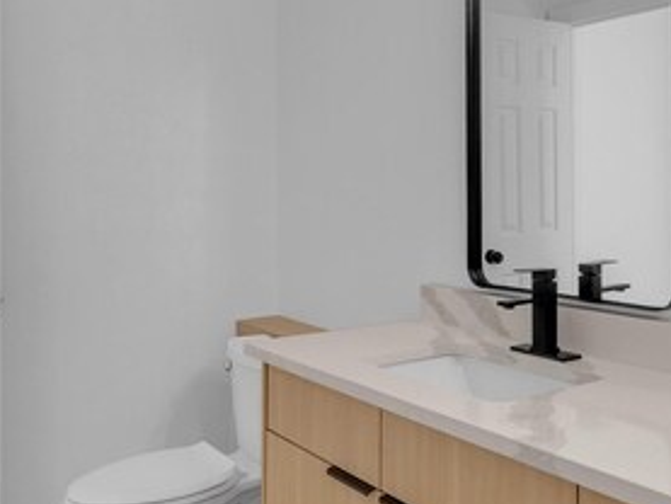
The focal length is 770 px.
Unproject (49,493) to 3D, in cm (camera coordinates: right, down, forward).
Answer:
(-90, 76, 257)

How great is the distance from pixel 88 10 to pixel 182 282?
37.5 inches

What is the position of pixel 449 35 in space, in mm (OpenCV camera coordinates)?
(318, -602, 2101)

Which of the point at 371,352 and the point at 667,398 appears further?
the point at 371,352

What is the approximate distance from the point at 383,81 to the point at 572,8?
740 millimetres

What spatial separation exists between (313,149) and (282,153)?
0.23 meters

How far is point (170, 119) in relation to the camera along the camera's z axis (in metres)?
2.72

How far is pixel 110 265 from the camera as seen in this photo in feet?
8.64

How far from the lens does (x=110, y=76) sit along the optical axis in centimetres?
259

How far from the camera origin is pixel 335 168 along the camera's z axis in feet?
8.52

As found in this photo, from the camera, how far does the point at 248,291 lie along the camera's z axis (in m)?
2.91

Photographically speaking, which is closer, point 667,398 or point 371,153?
point 667,398

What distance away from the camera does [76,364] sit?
2.59 m

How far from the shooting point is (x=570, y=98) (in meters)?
1.76

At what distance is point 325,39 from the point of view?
8.60 feet

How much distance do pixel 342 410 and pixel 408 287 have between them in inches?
31.6

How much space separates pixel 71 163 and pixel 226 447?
3.79 feet

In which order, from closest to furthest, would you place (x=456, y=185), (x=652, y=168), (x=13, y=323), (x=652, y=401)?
1. (x=652, y=401)
2. (x=652, y=168)
3. (x=456, y=185)
4. (x=13, y=323)

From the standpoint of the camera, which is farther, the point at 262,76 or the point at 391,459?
the point at 262,76

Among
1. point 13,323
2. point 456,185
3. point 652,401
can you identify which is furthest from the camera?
point 13,323

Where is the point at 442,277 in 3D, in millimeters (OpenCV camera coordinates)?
(302, 69, 2145)

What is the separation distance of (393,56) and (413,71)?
0.11m

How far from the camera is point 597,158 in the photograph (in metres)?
1.69
